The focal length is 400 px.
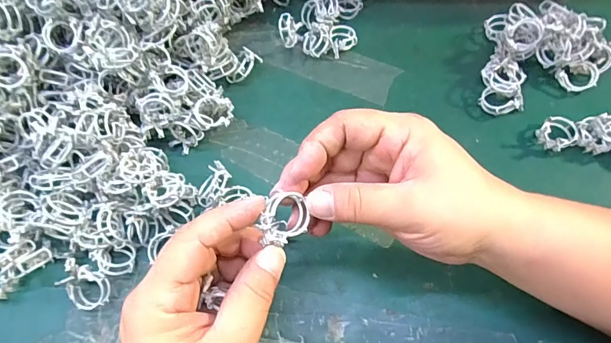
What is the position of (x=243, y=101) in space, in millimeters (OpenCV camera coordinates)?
(-54, -61, 347)

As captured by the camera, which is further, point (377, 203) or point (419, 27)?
point (419, 27)

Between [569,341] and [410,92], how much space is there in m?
0.211

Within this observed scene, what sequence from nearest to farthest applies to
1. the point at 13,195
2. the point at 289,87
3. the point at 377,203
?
1. the point at 377,203
2. the point at 13,195
3. the point at 289,87

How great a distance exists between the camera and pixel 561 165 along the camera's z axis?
11.80 inches

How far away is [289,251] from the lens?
28.4 cm

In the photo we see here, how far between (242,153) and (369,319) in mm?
158

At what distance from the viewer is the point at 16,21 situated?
0.957 ft

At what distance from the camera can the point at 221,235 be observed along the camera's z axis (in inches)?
7.51

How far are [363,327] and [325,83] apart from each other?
7.93 inches

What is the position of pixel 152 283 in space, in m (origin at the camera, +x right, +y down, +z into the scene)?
(-0.069, 0.050, 0.178)

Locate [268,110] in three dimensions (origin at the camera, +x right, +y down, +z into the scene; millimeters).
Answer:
(-32, -52, 341)

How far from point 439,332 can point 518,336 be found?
0.049m

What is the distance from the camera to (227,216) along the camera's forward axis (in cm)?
19.2

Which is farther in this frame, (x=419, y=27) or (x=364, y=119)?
(x=419, y=27)

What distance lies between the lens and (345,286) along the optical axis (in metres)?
0.271

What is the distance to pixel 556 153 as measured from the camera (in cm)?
30.3

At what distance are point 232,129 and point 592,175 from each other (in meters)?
0.281

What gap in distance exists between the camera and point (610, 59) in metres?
0.322

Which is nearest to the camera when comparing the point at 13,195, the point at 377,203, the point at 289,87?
the point at 377,203

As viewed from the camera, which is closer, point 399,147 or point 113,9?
point 399,147

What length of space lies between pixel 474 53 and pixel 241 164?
227 mm

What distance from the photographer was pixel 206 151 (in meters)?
0.326
